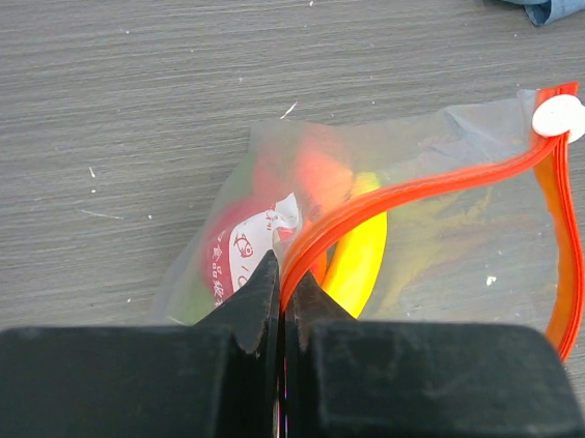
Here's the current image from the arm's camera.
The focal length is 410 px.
(1) How far off is the spot at pixel x=582, y=186 from the yellow banana @ x=362, y=259 in meters? Answer in a sentence.
Solution: distance from the yellow banana @ x=362, y=259 to the spot at pixel x=582, y=186 is roughly 0.276 m
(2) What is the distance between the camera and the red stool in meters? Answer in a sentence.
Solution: I can't answer that: there isn't a red stool in the photo.
